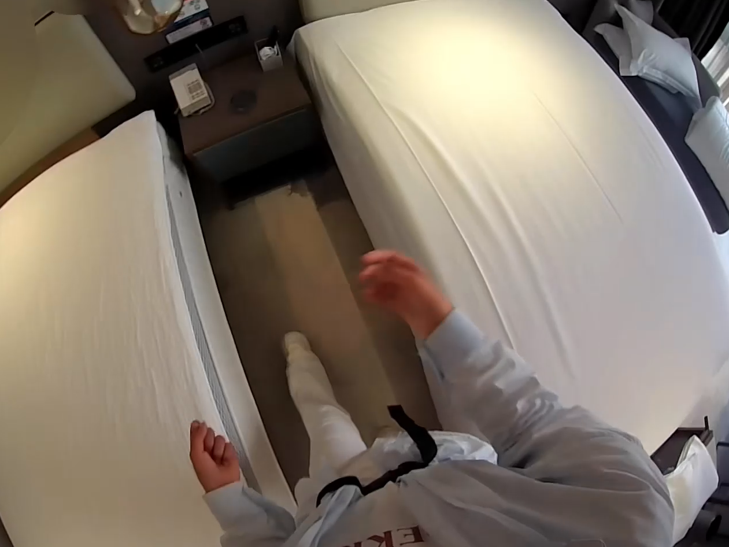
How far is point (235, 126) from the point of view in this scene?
1124 mm

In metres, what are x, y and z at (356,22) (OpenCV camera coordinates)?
(-0.002, -0.918, 1.063)

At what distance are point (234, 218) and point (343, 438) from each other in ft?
3.84

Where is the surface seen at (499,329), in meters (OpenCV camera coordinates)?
(0.341, 0.140, 0.841)

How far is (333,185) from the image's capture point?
156.1 centimetres

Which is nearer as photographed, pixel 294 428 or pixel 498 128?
pixel 498 128

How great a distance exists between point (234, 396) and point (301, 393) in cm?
26.5

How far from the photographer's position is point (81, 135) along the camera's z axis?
3.404 ft

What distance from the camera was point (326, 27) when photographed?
1.08 m

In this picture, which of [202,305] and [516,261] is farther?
[202,305]

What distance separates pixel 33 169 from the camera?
967 mm

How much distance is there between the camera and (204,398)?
0.80m

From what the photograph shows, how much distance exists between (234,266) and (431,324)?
4.433 feet

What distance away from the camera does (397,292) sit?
1.471ft

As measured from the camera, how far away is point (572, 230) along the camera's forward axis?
0.91 meters

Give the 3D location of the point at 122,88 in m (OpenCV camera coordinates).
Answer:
(-0.916, -0.721, 0.992)

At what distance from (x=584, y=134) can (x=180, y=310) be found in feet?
4.57

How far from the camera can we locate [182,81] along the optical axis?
1075 mm

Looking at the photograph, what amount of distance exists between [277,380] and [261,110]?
3.442 ft

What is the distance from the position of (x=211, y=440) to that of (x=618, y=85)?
179.7 centimetres

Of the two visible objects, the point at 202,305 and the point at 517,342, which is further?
the point at 202,305

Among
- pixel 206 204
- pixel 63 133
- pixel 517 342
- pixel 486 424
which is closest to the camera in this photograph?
pixel 486 424

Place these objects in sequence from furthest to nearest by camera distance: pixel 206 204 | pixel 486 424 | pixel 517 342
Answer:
pixel 206 204 > pixel 517 342 > pixel 486 424
